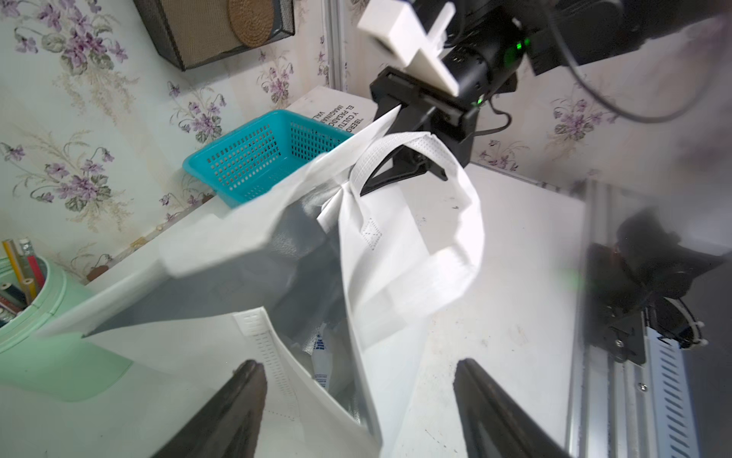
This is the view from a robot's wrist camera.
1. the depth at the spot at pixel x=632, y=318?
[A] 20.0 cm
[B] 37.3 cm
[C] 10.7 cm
B
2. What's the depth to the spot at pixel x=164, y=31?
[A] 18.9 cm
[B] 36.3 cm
B
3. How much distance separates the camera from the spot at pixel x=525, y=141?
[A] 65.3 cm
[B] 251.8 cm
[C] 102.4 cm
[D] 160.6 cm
A
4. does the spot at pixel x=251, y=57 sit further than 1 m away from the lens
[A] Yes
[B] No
B
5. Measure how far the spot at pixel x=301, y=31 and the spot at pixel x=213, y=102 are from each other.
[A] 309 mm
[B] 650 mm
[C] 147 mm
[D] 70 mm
A
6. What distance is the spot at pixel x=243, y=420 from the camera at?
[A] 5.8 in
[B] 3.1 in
B
